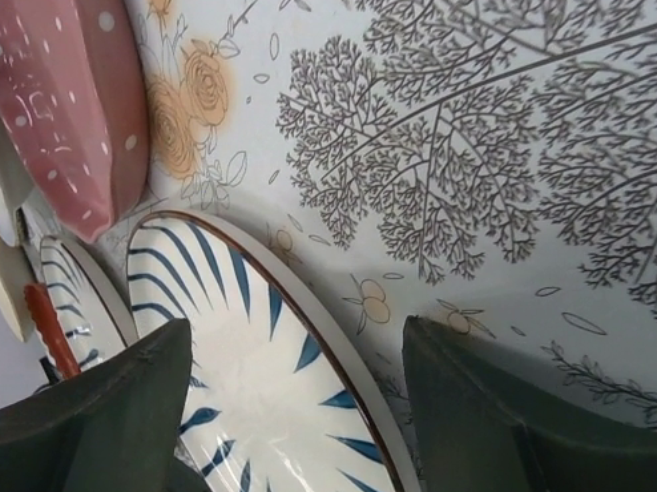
Along the gripper's pointing direction, would the pink plate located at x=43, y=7 lie beyond a 100 millimetres advance? Reply YES or NO.
Answer: YES
Relative to where the hand is now, is the pink plate left or right?
Answer: left
